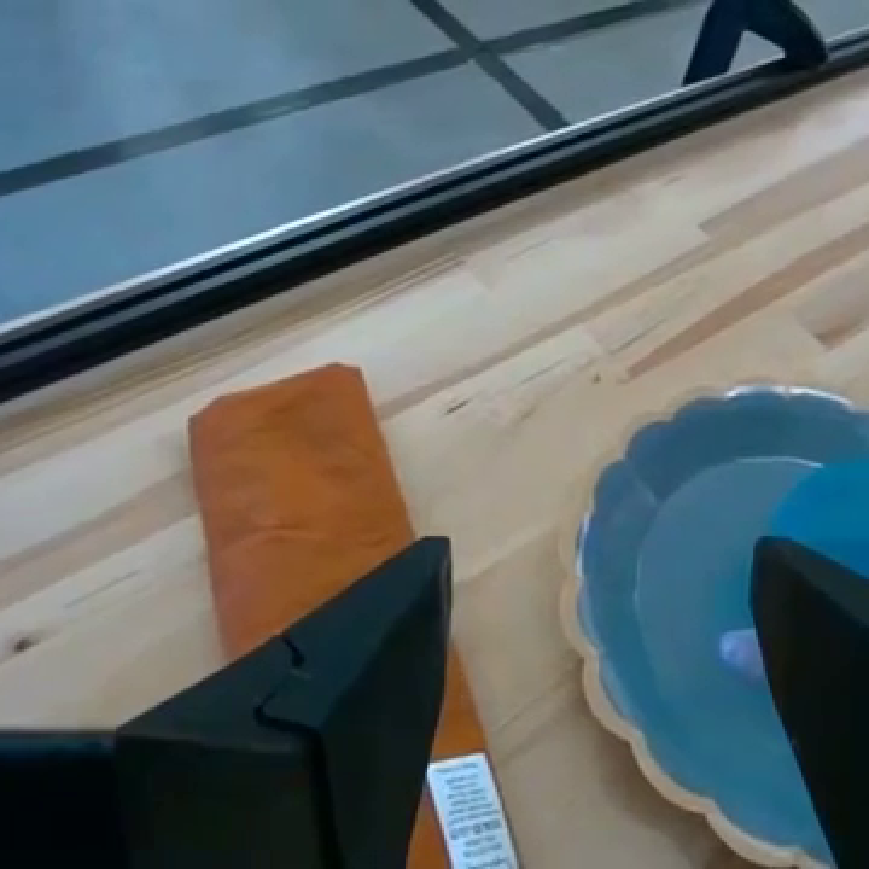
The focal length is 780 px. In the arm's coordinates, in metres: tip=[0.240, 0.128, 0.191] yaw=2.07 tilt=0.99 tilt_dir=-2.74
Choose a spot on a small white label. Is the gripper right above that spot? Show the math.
Small white label: at (474, 805)
Spot straight below the gripper: (498, 829)
Gap right in the image ≈ -0.009 m
Gap up in the image ≈ 0.007 m
Image right, in the arm's axes = (cos(yaw), sin(yaw)) = (cos(2.07), sin(2.07)) = (-0.479, 0.878)
Image up, in the arm's axes = (-sin(yaw), cos(yaw)) = (-0.878, -0.479)
Move = gap right * image right + gap up * image up = -0.009 * (-0.479, 0.878) + 0.007 * (-0.878, -0.479) = (-0.002, -0.011) m
New position = tip + move = (0.240, 0.128) + (-0.002, -0.011) = (0.238, 0.117) m
Distance to move = sqrt((-0.002)^2 + (-0.011)^2) = 0.011 m
Lined up (within 0.02 m)? 0.011 < 0.02, so yes
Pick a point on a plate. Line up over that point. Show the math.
Plate: at (693, 493)
Spot straight below the gripper: (498, 829)
Gap right in the image ≈ 0.086 m
Gap up in the image ≈ 0.146 m
Image right, in the arm's axes = (cos(yaw), sin(yaw)) = (cos(2.07), sin(2.07)) = (-0.479, 0.878)
Image up, in the arm's axes = (-sin(yaw), cos(yaw)) = (-0.878, -0.479)
Move = gap right * image right + gap up * image up = 0.086 * (-0.479, 0.878) + 0.146 * (-0.878, -0.479) = (-0.169, 0.006) m
New position = tip + move = (0.240, 0.128) + (-0.169, 0.006) = (0.071, 0.134) m
Distance to move = sqrt((-0.169)^2 + 0.006^2) = 0.169 m
Already lined up (within 0.02 m)? 0.169 >= 0.02, so no
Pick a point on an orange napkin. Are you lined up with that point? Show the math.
Orange napkin: at (307, 522)
Spot straight below the gripper: (498, 829)
Gap right in the image ≈ -0.079 m
Gap up in the image ≈ 0.107 m
Image right, in the arm's axes = (cos(yaw), sin(yaw)) = (cos(2.07), sin(2.07)) = (-0.479, 0.878)
Image up, in the arm's axes = (-sin(yaw), cos(yaw)) = (-0.878, -0.479)
Move = gap right * image right + gap up * image up = -0.079 * (-0.479, 0.878) + 0.107 * (-0.878, -0.479) = (-0.056, -0.121) m
New position = tip + move = (0.240, 0.128) + (-0.056, -0.121) = (0.184, 0.007) m
Distance to move = sqrt((-0.056)^2 + (-0.121)^2) = 0.133 m
Lined up (within 0.02 m)? 0.133 >= 0.02, so no
